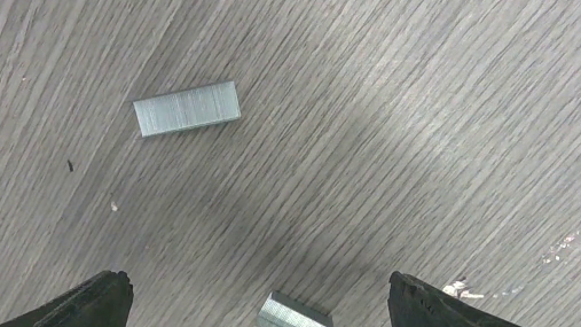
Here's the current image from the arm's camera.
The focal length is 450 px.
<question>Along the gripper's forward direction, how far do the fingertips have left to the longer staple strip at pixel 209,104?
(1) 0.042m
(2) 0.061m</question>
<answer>1</answer>
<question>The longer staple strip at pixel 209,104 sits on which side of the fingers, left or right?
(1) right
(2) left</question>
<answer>2</answer>
